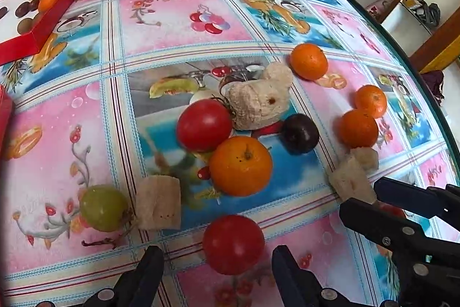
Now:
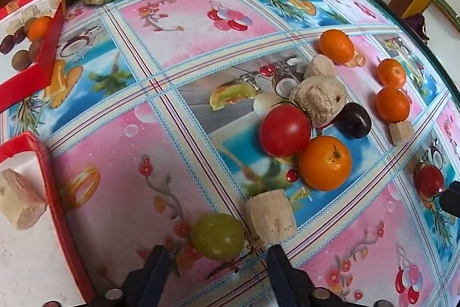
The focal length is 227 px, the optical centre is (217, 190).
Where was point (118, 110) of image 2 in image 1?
[75, 84]
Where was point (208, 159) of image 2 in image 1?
[127, 139]
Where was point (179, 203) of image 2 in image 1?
[89, 172]
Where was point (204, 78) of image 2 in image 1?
[154, 69]
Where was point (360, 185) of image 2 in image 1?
[289, 204]
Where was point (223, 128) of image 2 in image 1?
[152, 115]
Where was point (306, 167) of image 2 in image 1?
[214, 164]
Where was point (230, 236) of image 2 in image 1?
[105, 208]
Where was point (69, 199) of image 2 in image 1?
[15, 149]
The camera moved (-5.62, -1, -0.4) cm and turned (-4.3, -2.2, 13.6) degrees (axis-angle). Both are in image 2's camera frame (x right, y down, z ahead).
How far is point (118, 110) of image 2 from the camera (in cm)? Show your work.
Same point in image 1: (75, 84)
Lens distortion: too large to triangulate
Estimated depth ≈ 14.5 cm
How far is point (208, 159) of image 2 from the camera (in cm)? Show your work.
Same point in image 1: (127, 139)
Lens distortion: too large to triangulate
Estimated depth ≈ 14.3 cm
